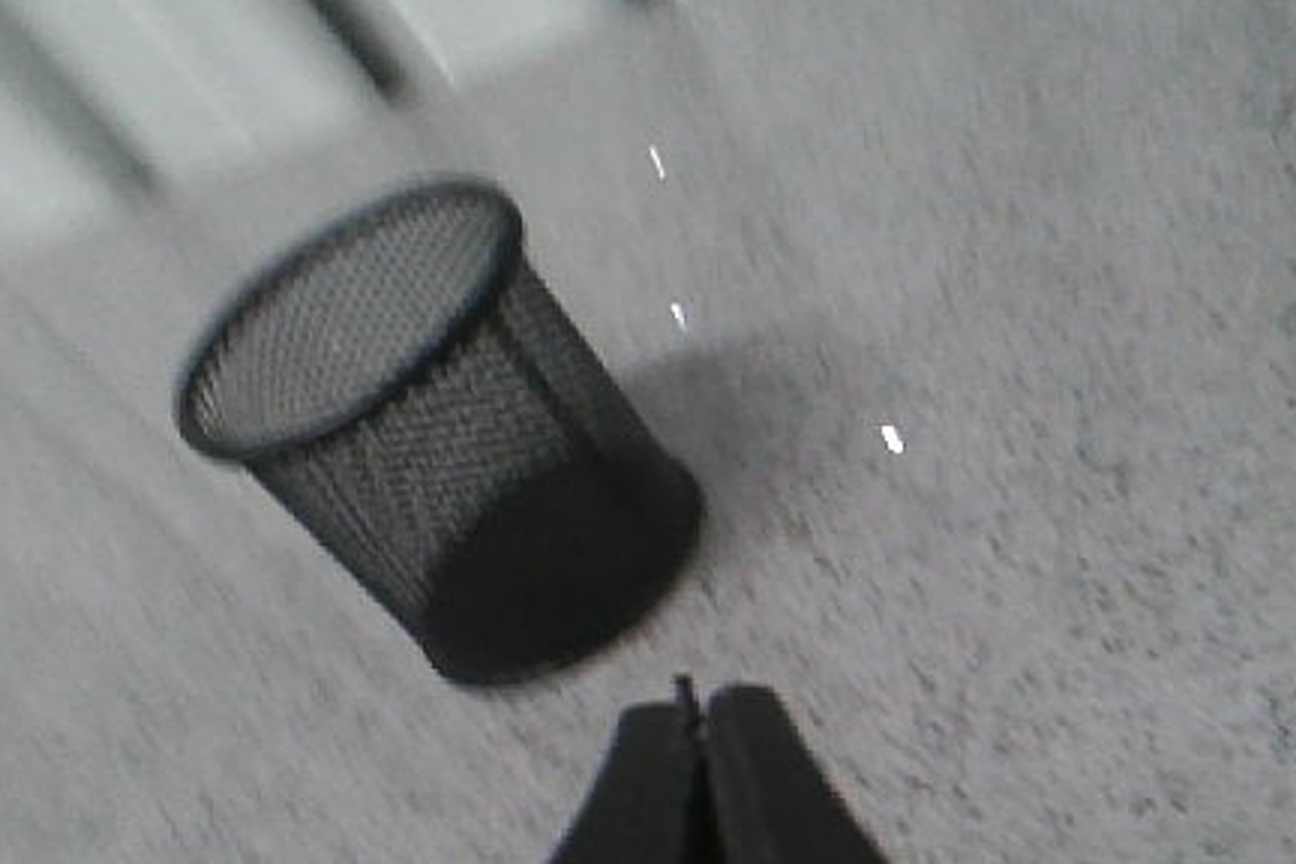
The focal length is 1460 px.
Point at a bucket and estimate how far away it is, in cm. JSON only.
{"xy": [439, 442], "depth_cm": 30.9}
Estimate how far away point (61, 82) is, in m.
0.75
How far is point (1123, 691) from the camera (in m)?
0.28
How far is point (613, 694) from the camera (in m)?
0.34
